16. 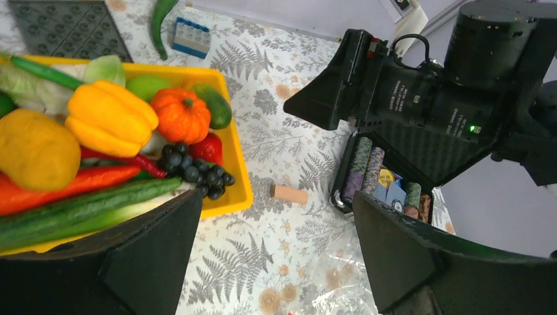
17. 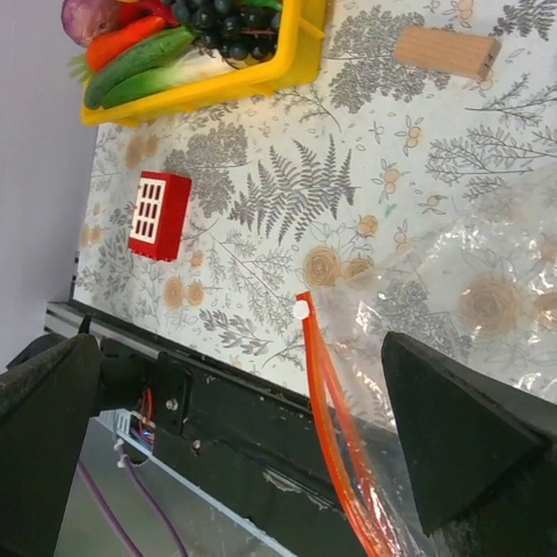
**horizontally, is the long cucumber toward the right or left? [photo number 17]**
left

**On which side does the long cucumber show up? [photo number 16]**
left

